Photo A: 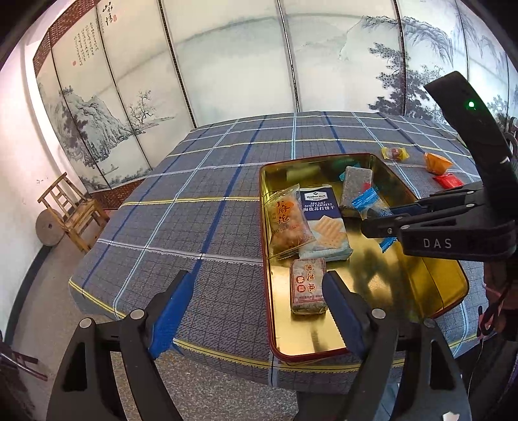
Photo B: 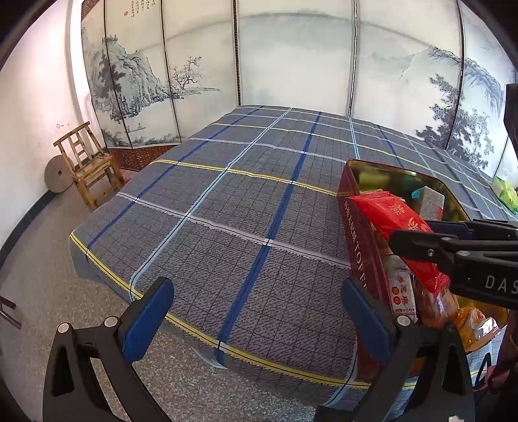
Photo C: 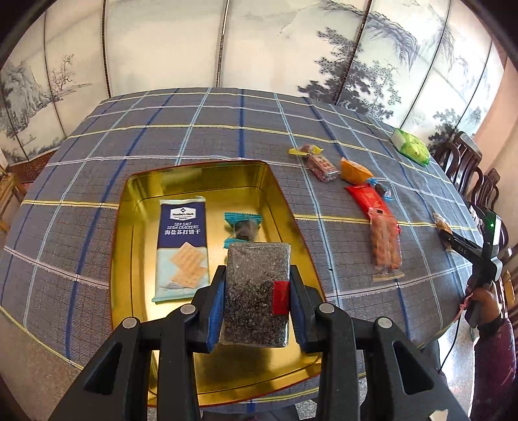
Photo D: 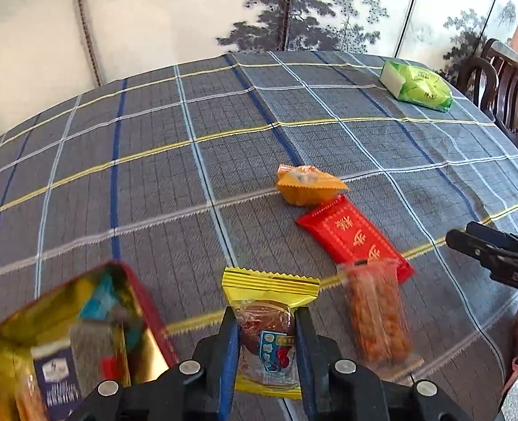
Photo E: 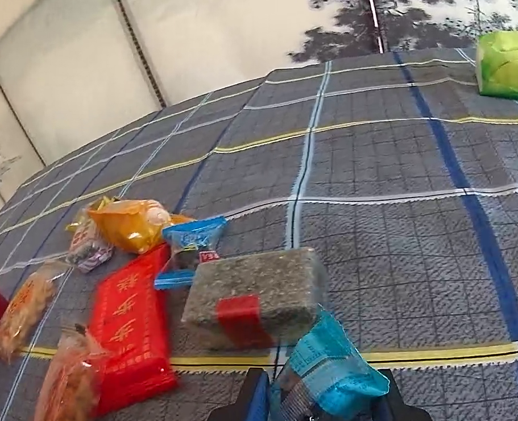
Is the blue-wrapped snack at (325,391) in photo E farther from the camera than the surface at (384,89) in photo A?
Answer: no
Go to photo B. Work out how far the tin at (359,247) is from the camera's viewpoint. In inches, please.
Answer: 6.1 inches
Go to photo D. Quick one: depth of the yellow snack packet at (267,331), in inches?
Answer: 4.1 inches
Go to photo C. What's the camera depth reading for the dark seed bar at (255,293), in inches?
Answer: 3.9 inches
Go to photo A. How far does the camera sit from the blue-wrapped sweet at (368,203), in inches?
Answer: 6.7 inches
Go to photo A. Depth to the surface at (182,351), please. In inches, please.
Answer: 6.4 inches
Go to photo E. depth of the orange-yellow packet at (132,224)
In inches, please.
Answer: 8.7 inches
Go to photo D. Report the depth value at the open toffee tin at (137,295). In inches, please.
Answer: 6.3 inches
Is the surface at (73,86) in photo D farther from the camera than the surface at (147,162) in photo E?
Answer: yes
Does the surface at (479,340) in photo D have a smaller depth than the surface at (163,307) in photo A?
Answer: no
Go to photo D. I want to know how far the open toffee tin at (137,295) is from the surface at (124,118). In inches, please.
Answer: 12.3 inches
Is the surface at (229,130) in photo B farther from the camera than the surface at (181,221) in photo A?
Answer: yes
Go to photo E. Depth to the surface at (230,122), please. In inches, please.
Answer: 16.0 inches
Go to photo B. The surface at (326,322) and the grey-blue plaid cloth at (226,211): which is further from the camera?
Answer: the grey-blue plaid cloth at (226,211)
